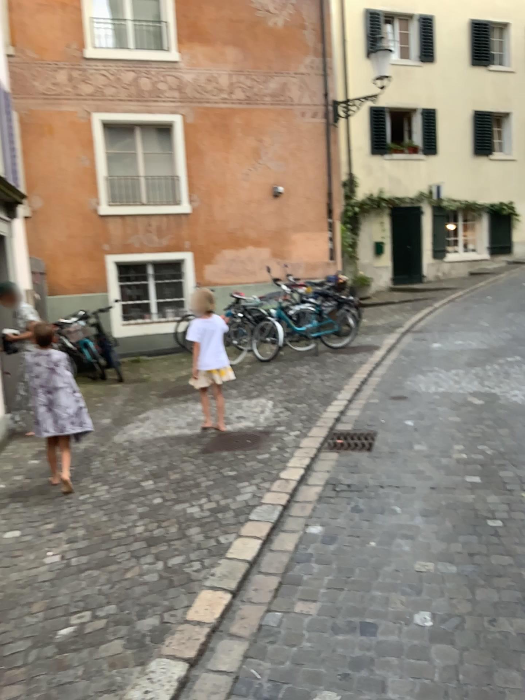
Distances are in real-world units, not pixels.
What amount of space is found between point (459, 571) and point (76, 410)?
2.93 m

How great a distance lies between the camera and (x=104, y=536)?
338 cm

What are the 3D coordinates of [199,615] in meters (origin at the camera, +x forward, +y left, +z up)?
(2.47, 0.27, -1.12)

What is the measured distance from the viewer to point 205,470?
4.27 meters

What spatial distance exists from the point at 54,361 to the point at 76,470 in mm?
971

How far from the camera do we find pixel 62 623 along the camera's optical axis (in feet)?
8.37

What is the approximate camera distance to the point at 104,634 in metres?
2.42

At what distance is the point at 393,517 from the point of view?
3295mm

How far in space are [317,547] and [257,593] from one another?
0.49 meters

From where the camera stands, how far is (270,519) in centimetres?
336

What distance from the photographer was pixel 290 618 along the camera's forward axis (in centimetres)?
247

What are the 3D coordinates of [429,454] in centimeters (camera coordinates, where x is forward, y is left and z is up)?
(420, -118, -76)

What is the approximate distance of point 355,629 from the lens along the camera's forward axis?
7.79 feet

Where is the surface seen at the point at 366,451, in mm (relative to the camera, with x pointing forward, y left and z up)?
(4379, -766, -769)

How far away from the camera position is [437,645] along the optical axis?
7.39 ft

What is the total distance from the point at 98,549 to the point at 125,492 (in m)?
0.85
